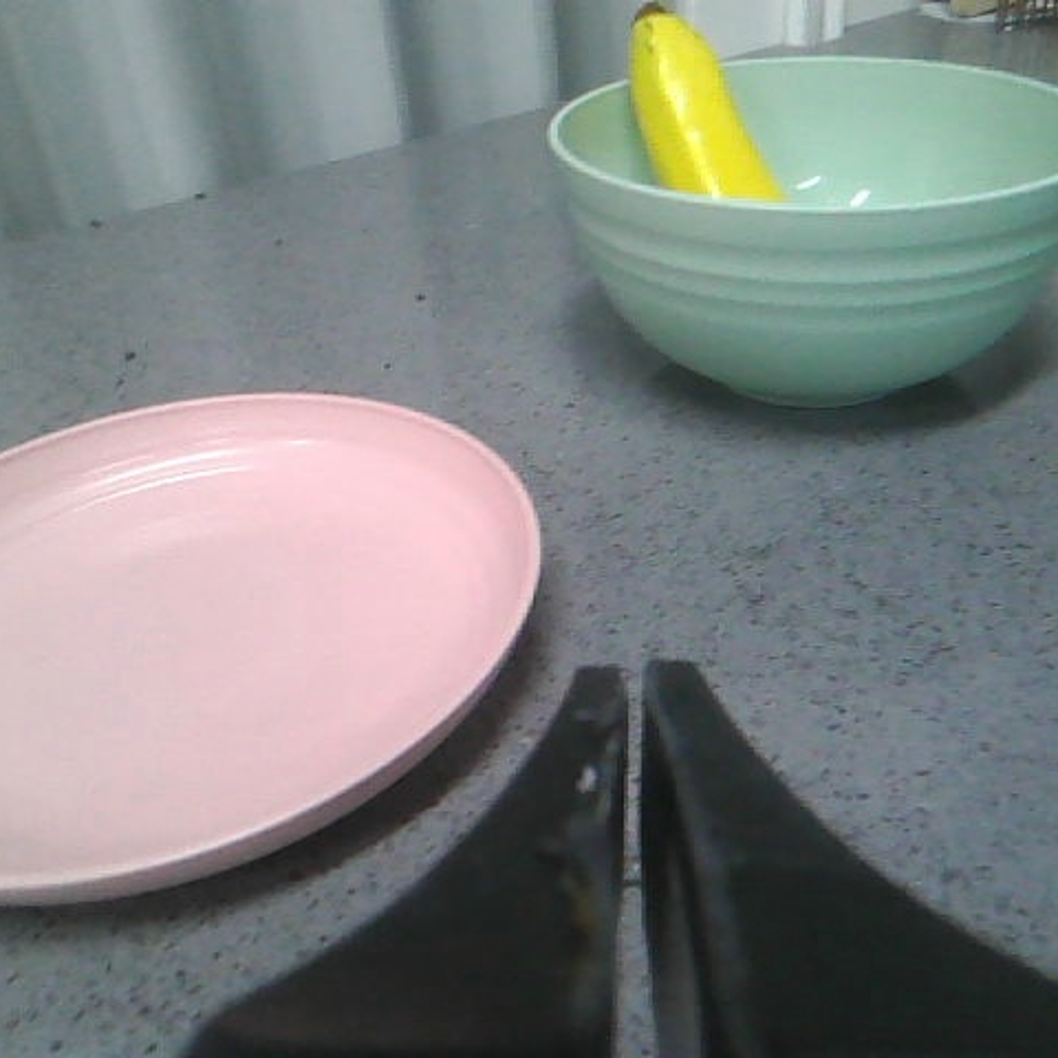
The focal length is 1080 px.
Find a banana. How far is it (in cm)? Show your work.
Position in the image: (699, 144)
Edge pixels: (643, 135), (730, 93)
Size in pixels = √((730 - 643)² + (135 - 93)²) = 97 px
Real size ≈ 3.8 cm
Depth = focal length · real size / size in pixels = 1080 · 3.8 / 97 = 42.3 cm
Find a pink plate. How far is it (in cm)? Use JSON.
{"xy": [210, 616], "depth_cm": 31.3}
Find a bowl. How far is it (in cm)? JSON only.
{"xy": [940, 181], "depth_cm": 45.5}
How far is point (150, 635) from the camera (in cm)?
30.7
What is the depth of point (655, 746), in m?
0.094
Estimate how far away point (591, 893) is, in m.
0.070
